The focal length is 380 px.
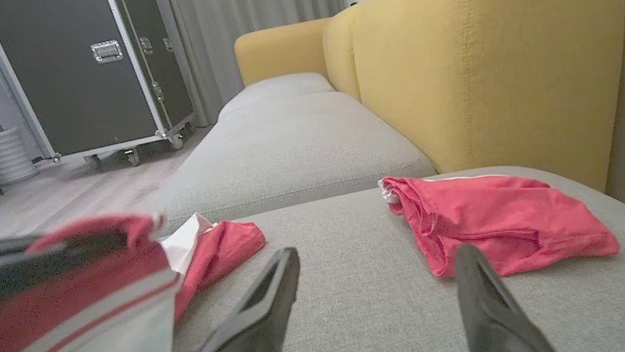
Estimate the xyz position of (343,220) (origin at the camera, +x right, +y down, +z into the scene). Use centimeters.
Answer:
(3.5, 5.0, 43.5)

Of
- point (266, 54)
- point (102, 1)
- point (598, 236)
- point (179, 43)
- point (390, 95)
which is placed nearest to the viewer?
point (598, 236)

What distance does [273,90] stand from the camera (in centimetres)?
210.5

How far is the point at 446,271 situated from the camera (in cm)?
28.4

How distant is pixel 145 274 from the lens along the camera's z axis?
0.889 ft

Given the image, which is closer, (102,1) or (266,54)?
(102,1)

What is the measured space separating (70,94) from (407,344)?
289.8cm

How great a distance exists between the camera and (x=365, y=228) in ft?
1.322

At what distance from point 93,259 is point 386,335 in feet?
0.632

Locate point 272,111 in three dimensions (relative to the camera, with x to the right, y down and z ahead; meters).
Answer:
(-0.129, -0.213, 1.366)

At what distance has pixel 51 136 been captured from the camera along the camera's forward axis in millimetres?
2696

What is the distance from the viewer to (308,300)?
306 millimetres

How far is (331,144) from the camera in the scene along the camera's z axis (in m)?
0.843

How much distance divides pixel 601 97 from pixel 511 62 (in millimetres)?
192

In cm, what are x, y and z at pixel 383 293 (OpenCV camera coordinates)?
(5.6, 9.3, 29.4)

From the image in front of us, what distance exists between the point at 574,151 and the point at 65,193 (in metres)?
2.688

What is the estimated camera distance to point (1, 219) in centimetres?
228.4

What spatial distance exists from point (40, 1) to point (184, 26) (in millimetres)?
1260

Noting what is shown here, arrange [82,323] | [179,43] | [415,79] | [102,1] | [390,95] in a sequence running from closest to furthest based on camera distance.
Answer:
[82,323] < [415,79] < [390,95] < [102,1] < [179,43]

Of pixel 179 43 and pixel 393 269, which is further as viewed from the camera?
pixel 179 43

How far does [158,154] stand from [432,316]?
298.7cm

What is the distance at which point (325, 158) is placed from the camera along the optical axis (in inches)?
30.29

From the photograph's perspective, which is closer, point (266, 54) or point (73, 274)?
point (73, 274)
